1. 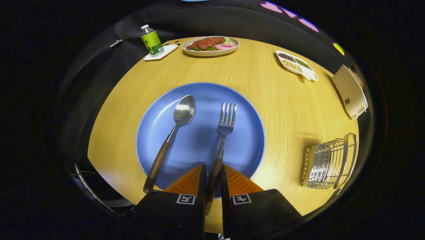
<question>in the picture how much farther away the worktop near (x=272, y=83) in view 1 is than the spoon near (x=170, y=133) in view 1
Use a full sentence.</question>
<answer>Relative to the camera, the worktop near (x=272, y=83) in view 1 is deeper than the spoon near (x=170, y=133) in view 1 by 5 cm.</answer>
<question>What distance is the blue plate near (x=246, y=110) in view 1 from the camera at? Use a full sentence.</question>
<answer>In camera coordinates, the blue plate near (x=246, y=110) in view 1 has a depth of 17 cm.</answer>
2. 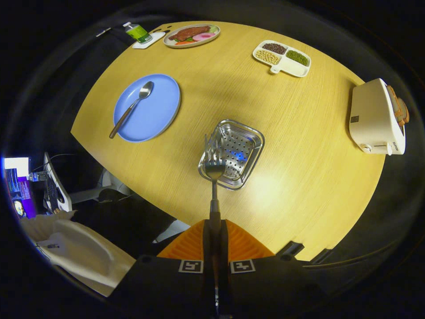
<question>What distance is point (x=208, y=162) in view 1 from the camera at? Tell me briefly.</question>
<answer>Point (x=208, y=162) in view 1 sits 15 cm from the camera.</answer>
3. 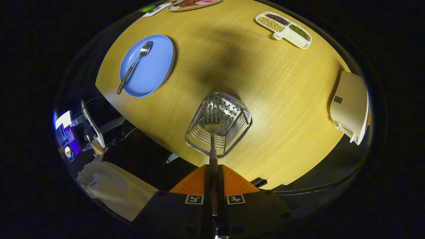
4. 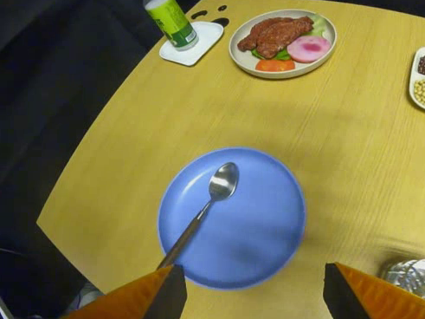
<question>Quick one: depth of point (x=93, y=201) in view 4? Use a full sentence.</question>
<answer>The distance between the lens and point (x=93, y=201) in view 4 is 48 cm.</answer>
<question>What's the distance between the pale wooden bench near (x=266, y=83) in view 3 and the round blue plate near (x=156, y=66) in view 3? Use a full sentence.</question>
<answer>The 3D distance between the pale wooden bench near (x=266, y=83) in view 3 and the round blue plate near (x=156, y=66) in view 3 comes to 26 cm.</answer>
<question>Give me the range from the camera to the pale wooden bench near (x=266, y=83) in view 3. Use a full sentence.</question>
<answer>Looking through the camera, the pale wooden bench near (x=266, y=83) in view 3 is about 19 cm away.</answer>
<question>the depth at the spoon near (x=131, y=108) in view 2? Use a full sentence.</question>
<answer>The distance between the lens and the spoon near (x=131, y=108) in view 2 is 32 cm.</answer>
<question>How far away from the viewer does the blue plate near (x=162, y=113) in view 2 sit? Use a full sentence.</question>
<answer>The image puts the blue plate near (x=162, y=113) in view 2 at a depth of 32 cm.</answer>
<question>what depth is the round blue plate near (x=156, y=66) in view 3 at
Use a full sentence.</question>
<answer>The round blue plate near (x=156, y=66) in view 3 sits 21 cm from the camera.</answer>
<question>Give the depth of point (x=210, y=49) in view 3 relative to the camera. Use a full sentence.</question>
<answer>The image puts point (x=210, y=49) in view 3 at a depth of 18 cm.</answer>
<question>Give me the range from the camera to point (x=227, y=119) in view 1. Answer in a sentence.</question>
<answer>The distance from the camera to point (x=227, y=119) in view 1 comes out to 17 cm.</answer>
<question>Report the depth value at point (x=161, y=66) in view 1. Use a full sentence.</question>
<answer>Point (x=161, y=66) in view 1 lies at roughly 28 cm from the camera.</answer>
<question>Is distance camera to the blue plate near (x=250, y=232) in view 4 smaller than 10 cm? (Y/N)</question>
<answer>N</answer>
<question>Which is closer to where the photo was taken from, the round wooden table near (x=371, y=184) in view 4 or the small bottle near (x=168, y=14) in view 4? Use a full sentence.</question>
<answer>Of the round wooden table near (x=371, y=184) in view 4 and the small bottle near (x=168, y=14) in view 4, the shallower in depth is the round wooden table.</answer>
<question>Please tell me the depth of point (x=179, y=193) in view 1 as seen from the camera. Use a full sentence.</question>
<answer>By my estimate, point (x=179, y=193) in view 1 is 8 cm from the camera.</answer>
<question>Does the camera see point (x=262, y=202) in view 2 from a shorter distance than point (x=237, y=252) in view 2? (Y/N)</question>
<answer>N</answer>
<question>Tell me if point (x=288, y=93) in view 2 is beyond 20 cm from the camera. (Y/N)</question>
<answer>Y</answer>
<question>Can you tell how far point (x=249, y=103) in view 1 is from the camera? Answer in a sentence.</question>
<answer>The distance from the camera to point (x=249, y=103) in view 1 comes out to 16 cm.</answer>
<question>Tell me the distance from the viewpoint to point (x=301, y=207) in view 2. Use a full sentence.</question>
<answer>Along the camera's viewing axis, point (x=301, y=207) in view 2 is 26 cm out.</answer>
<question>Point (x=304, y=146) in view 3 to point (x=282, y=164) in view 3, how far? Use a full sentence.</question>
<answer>A string stretched from point (x=304, y=146) in view 3 to point (x=282, y=164) in view 3 would measure 9 cm.</answer>
